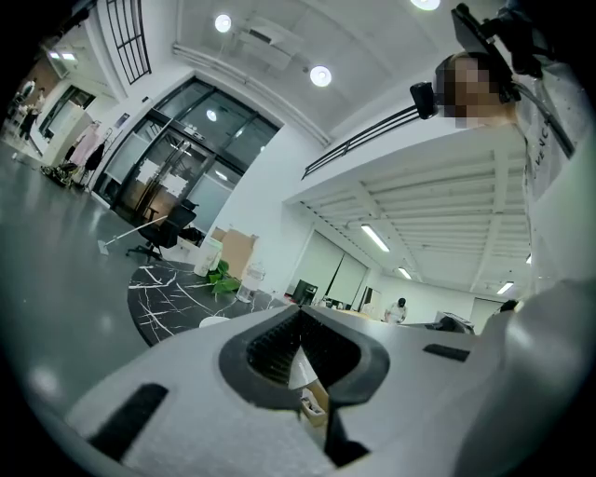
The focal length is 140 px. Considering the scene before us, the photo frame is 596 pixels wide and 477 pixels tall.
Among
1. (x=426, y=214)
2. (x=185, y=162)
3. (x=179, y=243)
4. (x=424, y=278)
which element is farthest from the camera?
(x=424, y=278)

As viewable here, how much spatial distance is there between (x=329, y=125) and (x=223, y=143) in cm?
303.2

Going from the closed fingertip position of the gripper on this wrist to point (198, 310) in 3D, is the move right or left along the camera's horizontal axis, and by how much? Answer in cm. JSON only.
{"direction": "left", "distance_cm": 29.8}

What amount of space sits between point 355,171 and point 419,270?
15.096 ft

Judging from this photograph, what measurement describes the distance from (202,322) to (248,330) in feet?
1.100

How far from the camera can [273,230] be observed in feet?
11.513

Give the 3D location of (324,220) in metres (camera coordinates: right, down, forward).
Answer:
(0.803, -0.554, 4.276)

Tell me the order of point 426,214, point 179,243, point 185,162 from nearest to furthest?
1. point 426,214
2. point 179,243
3. point 185,162

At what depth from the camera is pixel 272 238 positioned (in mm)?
3494

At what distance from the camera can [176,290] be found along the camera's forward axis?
35.6cm

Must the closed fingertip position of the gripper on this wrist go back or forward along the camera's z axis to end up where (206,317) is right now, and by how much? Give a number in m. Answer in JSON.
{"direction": "forward", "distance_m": 0.215}

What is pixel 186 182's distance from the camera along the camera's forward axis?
2.712 metres

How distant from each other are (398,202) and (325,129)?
128.38 inches

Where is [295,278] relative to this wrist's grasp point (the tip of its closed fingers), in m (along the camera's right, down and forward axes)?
(-0.093, 1.133, 3.975)

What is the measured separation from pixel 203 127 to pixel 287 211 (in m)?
3.280

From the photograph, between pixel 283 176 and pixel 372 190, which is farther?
pixel 283 176

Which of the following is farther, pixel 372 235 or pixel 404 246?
pixel 404 246

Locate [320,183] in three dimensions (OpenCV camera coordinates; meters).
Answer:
(0.383, -0.935, 2.314)

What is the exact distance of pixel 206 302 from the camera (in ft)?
1.321

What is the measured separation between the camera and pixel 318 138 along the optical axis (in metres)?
3.810

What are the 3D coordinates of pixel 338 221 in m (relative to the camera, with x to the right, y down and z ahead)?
(1.133, -0.482, 3.886)

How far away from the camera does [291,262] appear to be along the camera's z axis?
3.740 m

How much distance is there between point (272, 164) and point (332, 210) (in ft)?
6.532

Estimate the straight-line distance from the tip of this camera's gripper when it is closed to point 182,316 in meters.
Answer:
0.369

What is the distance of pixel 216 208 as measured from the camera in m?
3.101

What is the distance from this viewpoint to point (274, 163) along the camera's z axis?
3453 mm
